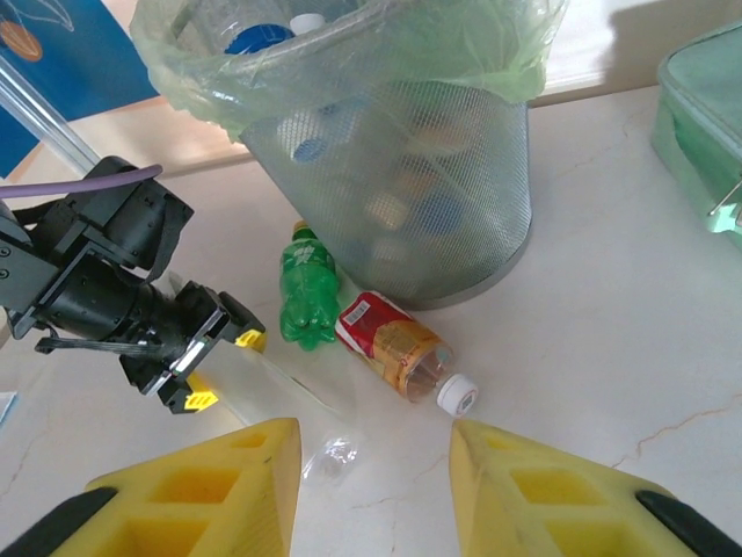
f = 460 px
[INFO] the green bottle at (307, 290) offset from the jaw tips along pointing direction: 12.8 inches
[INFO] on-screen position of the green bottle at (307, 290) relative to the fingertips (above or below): above
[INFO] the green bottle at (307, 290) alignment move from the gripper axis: left by 2.5 inches; down by 5.5 inches
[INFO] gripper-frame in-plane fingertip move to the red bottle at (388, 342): right by 0.5 inches; down by 5.6 inches
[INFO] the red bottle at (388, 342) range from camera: 14.6 inches
